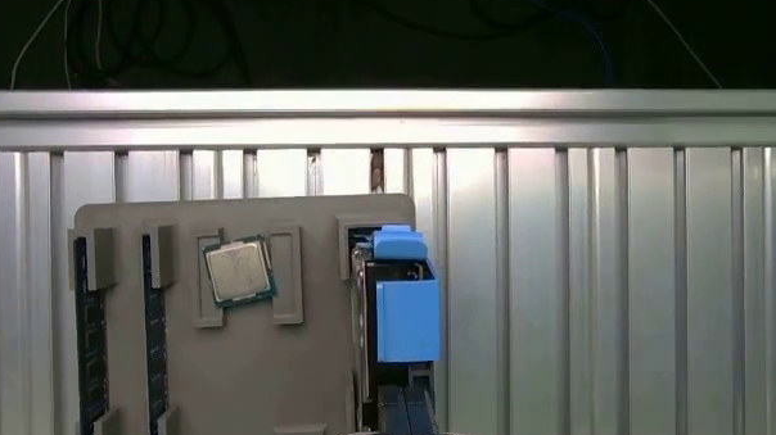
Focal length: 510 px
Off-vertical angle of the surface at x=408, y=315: 90°
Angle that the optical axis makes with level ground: 86°
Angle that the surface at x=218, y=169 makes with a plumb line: 90°
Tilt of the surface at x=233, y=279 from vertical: 87°
